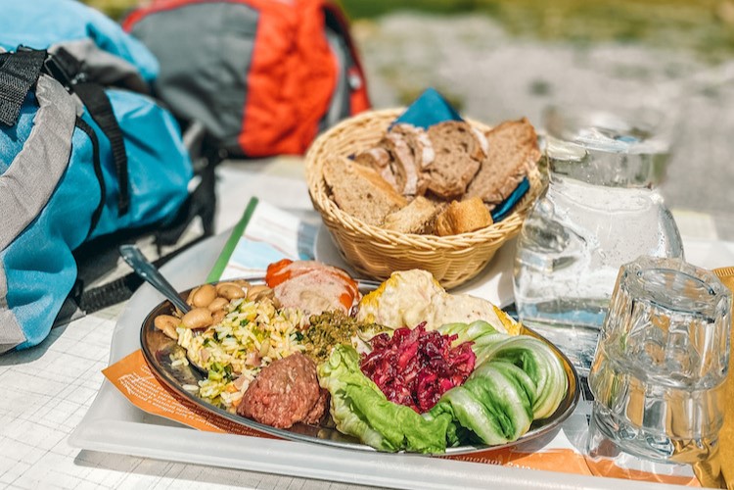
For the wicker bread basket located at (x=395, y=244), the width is 164 mm.
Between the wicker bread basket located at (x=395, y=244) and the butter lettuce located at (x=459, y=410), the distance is 176 mm.
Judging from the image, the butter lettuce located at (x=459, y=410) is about 150 mm long.
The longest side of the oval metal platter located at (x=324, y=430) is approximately 276 mm.
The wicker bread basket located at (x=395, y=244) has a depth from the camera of 767 mm.
